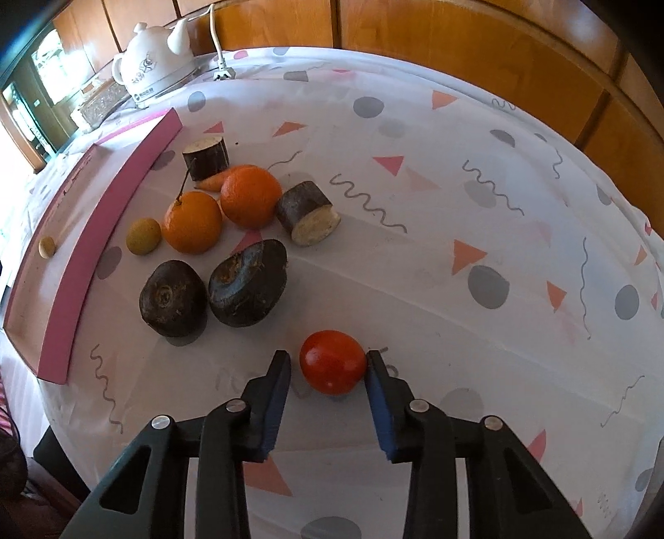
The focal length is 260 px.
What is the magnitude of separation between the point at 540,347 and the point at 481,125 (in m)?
0.207

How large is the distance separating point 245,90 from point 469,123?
252 mm

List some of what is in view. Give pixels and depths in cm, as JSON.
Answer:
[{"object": "small yellow-green fruit", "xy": [143, 236], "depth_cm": 14.2}, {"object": "small carrot", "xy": [211, 181], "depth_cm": 16.9}, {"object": "red tomato", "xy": [332, 361], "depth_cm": 10.4}]

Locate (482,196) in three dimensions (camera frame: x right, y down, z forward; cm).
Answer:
(12.6, -7.5, 16.8)

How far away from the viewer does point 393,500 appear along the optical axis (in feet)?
0.306

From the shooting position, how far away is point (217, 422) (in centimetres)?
6.4

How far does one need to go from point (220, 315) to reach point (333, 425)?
0.077m

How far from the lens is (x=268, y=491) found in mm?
96

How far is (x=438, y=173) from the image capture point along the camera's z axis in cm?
17.8

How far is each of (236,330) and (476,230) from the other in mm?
170

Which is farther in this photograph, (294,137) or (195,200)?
(294,137)

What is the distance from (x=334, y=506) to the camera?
3.65 inches

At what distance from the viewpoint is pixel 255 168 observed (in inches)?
5.57

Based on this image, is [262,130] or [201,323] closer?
[201,323]

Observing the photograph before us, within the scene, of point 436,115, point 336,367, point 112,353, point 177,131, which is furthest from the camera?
point 177,131

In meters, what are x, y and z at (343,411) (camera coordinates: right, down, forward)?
(0.008, 0.060, 0.115)

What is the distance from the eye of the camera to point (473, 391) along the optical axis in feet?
0.378

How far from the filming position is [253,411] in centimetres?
7.3
